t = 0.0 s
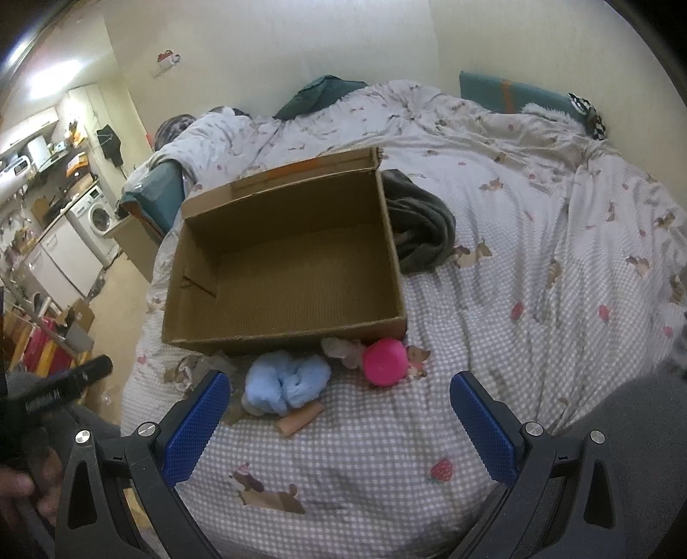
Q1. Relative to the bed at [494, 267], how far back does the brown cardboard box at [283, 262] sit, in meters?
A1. About 0.058 meters

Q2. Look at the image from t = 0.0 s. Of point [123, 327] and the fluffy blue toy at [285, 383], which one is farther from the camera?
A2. Point [123, 327]

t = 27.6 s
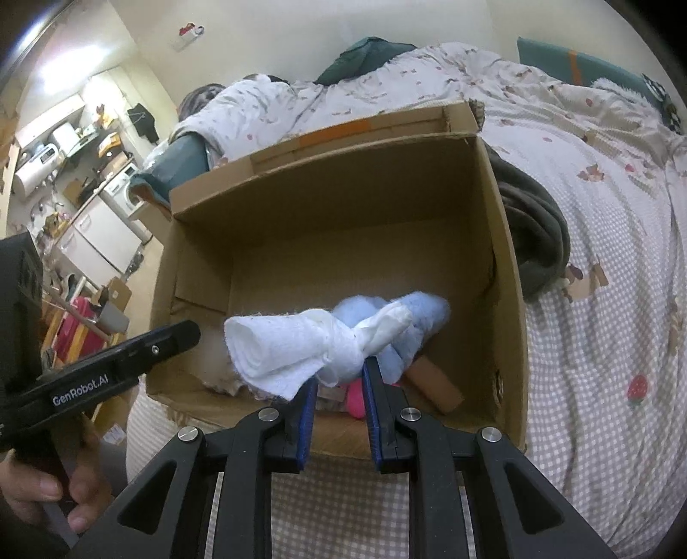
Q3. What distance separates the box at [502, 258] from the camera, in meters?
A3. About 0.121 meters

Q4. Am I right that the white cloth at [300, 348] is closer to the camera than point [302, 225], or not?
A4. Yes

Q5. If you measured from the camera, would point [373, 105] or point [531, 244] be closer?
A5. Point [531, 244]

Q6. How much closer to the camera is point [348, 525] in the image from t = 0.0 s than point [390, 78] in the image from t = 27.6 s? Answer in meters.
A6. 0.636 meters

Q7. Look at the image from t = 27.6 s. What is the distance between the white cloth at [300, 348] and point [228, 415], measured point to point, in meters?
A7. About 0.134 meters

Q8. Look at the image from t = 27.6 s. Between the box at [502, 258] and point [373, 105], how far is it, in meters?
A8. About 0.856 meters

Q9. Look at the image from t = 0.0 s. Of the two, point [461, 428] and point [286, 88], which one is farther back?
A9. Point [286, 88]

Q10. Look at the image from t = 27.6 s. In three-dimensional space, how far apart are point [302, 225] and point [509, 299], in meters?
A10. About 0.201 meters

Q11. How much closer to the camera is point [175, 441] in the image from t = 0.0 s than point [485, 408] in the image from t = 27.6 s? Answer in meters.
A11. 0.098 meters

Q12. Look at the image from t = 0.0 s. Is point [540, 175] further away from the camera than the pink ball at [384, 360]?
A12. Yes

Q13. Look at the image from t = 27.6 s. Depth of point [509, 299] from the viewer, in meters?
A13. About 0.116 meters

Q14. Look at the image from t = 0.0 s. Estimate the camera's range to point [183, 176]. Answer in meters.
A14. About 0.694 meters

